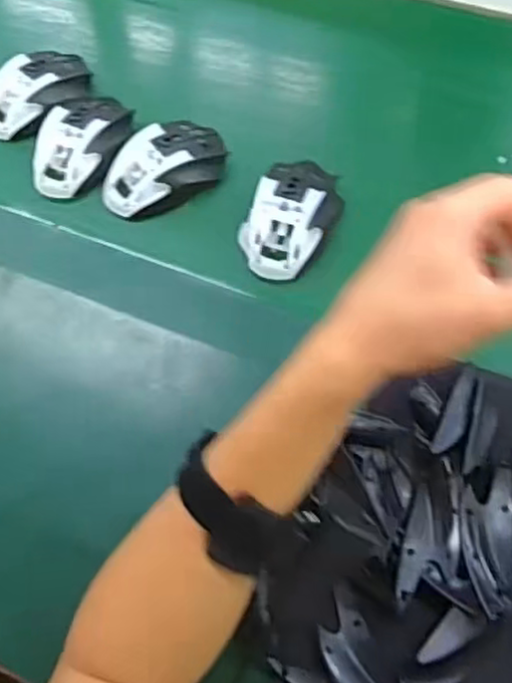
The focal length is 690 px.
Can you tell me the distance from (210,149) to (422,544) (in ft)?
1.167

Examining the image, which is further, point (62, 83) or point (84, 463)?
point (62, 83)

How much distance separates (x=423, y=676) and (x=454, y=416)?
15.5 cm

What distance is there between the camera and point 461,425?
46.3 cm

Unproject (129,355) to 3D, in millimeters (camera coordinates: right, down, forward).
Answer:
(-97, 10, 524)

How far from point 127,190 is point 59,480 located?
24.3 cm

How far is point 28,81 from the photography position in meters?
0.608

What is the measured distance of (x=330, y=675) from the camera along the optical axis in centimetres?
42.7

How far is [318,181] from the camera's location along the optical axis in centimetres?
56.5

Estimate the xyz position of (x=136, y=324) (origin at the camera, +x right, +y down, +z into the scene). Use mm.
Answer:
(-94, -15, 536)

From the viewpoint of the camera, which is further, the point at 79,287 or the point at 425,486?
the point at 79,287

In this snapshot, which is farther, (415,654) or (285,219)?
(285,219)

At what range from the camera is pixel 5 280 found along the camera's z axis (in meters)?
0.558

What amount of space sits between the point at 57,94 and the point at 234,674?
1.656 feet

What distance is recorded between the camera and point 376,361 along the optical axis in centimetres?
32.0

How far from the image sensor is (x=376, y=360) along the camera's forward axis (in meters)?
0.320

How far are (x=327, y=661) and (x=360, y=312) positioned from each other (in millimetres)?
231

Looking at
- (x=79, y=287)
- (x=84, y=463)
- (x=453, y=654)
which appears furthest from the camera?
(x=79, y=287)

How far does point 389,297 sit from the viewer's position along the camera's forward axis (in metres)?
0.312

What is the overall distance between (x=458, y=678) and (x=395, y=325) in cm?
23.9

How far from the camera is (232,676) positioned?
425mm

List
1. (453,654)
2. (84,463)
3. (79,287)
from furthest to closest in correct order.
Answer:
(79,287) → (84,463) → (453,654)

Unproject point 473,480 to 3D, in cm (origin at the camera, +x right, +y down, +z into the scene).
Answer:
(13.8, 8.7, 45.6)
